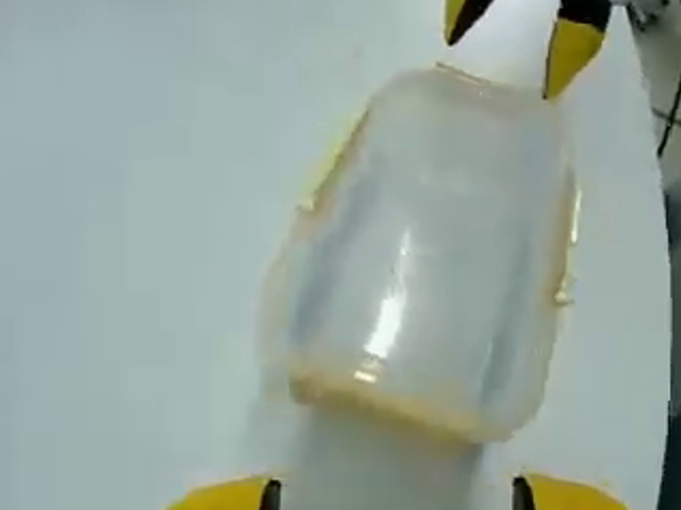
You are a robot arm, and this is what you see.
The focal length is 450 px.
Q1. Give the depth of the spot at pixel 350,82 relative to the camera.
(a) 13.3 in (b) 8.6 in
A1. a

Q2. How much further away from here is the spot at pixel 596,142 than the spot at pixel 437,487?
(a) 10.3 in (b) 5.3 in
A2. b

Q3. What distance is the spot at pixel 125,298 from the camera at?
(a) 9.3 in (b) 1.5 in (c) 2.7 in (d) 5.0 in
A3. a

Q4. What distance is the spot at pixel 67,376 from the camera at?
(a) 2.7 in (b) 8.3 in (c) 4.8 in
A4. b

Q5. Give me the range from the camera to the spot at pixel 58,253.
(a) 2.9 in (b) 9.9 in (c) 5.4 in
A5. b

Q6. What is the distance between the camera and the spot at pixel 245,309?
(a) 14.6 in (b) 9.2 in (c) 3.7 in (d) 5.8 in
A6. b

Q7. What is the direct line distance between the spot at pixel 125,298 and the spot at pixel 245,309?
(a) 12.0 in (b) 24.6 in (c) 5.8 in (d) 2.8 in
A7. d

